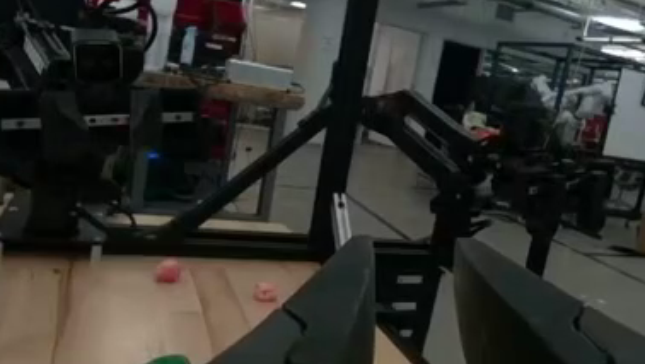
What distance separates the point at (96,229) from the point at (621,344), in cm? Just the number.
77.4

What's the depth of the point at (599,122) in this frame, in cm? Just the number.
410.2

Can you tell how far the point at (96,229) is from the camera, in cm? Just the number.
75.9

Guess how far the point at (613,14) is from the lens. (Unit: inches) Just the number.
196.7

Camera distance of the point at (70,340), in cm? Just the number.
52.4

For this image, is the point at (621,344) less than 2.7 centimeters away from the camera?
no

